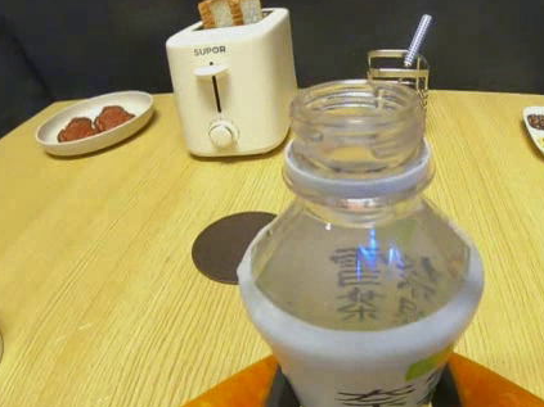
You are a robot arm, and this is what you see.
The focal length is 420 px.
camera to the dark round coaster at column 226, row 247 distance pls
Measure in centimetres. A rough figure will do.
The dark round coaster at column 226, row 247 sits about 35 centimeters away.
What's the distance from my viewpoint to the oval plate at column 94, row 122? Measure in centimetres. A rough figure will do.
61 centimeters from the camera.
Which has the lower depth value, the spot at pixel column 452, row 81 or the white toaster at column 230, row 81?
That would be the white toaster at column 230, row 81.
